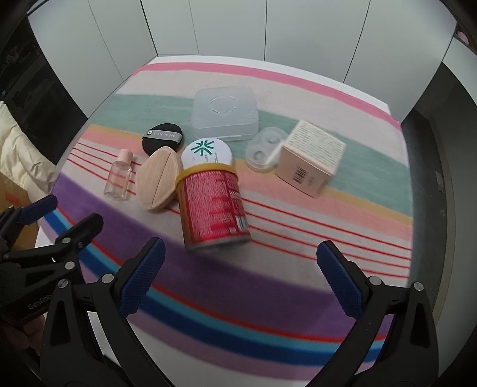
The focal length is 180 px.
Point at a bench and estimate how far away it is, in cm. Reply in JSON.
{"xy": [373, 148], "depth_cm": 20.7}
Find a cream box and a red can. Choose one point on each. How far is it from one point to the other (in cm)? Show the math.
Cream box: pixel (311, 158), depth ≈ 14.4 cm
Red can: pixel (213, 202), depth ≈ 13.1 cm
Gap across the image ≈ 8.7 cm
Depth gap = 14.4 - 13.1 = 1.3 cm
Distance = sqrt(gap across the image^2 + depth gap^2) = sqrt(8.7^2 + 1.3^2) = 8.8 cm
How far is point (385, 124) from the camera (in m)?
0.23
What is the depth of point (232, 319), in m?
0.14
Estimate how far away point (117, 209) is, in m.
0.18
